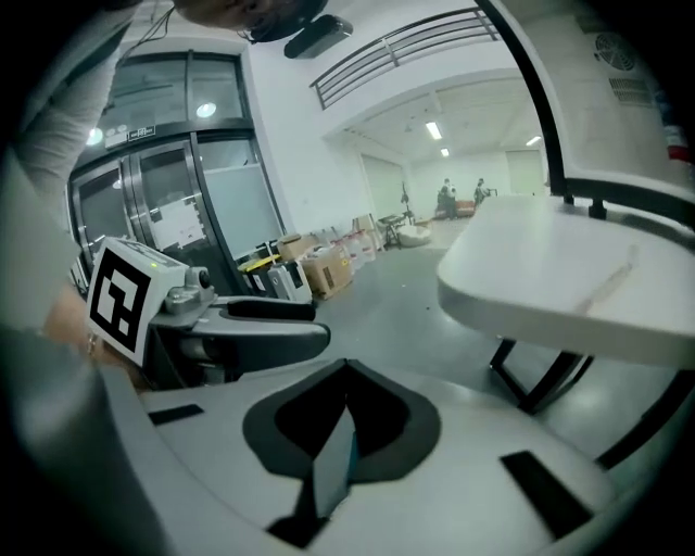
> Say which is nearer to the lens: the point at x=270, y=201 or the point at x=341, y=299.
the point at x=341, y=299
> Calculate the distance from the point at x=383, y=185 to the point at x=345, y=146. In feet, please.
6.0 ft
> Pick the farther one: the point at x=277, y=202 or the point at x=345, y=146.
the point at x=345, y=146
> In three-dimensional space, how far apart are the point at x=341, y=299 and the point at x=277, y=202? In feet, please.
5.7 ft
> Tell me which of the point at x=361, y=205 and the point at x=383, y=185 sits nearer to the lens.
the point at x=361, y=205
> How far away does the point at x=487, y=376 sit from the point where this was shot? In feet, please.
1.9 ft
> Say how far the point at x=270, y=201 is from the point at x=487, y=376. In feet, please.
9.8 ft
